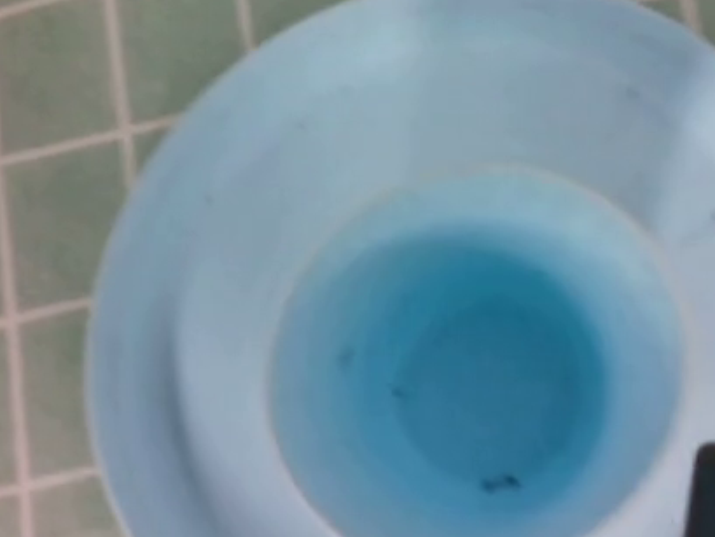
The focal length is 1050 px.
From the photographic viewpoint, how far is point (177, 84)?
318 mm

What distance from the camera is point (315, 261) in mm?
303

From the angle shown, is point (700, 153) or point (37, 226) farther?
point (37, 226)

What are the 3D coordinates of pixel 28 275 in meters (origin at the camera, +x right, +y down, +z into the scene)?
(-0.098, 0.002, 0.317)

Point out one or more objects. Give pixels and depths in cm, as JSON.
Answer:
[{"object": "cup", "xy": [469, 373], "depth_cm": 29.2}, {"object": "plate", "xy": [208, 233], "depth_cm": 30.3}]

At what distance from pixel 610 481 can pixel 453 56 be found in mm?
122

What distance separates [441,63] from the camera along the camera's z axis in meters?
0.295

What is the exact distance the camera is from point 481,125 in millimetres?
294

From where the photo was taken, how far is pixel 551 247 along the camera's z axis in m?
0.291

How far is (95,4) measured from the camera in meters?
0.327

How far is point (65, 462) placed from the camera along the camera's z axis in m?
0.307

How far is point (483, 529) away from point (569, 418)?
0.121ft

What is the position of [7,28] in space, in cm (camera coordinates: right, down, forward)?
(-11.0, -7.6, 33.1)

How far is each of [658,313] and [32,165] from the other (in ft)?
0.619

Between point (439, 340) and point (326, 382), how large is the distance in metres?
0.034

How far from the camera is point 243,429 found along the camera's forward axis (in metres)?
0.295
